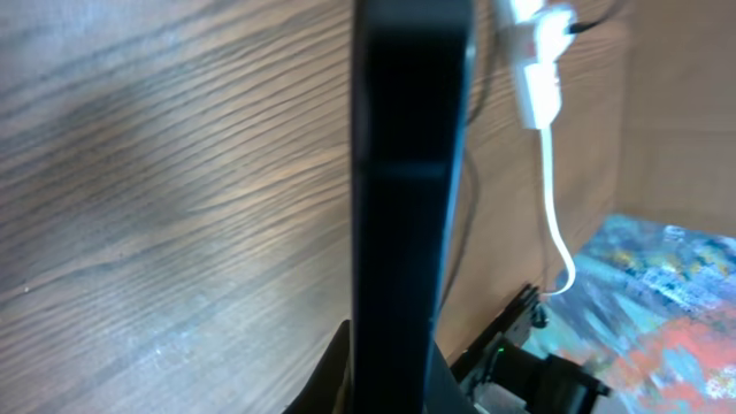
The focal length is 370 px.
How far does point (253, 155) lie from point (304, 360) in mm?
197

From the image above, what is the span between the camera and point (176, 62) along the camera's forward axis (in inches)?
8.99

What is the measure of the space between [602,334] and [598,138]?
26.03 inches

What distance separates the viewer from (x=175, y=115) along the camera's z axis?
0.23m

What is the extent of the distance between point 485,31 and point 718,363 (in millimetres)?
1006

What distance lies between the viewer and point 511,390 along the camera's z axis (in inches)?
19.37

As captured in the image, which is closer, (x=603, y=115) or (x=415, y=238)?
(x=415, y=238)

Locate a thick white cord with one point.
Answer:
(553, 219)

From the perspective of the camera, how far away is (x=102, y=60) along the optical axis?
0.672 ft

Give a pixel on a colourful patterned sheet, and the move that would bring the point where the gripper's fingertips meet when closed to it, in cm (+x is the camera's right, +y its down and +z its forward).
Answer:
(667,299), offset (72.2, 18.8, 79.9)

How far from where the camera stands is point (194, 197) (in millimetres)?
252

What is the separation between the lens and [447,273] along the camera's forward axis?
18.54 inches

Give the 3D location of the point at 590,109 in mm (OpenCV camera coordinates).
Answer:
(394, -174, 660)

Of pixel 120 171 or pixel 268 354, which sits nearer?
pixel 120 171

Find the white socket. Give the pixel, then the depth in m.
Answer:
(536,63), 0.445 m

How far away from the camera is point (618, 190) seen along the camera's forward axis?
0.85 m

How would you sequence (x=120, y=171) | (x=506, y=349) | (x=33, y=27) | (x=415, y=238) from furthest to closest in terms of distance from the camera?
(x=506, y=349)
(x=120, y=171)
(x=33, y=27)
(x=415, y=238)

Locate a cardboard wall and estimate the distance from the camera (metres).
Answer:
(679, 104), 0.701 metres

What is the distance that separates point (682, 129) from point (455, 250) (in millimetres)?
588

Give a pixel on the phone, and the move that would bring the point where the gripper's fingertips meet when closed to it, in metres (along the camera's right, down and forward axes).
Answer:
[408, 173], offset (0.006, -0.038, -0.052)

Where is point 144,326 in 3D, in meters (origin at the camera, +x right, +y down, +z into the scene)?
(-0.151, 0.079, 0.248)

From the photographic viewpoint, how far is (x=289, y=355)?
0.33 m
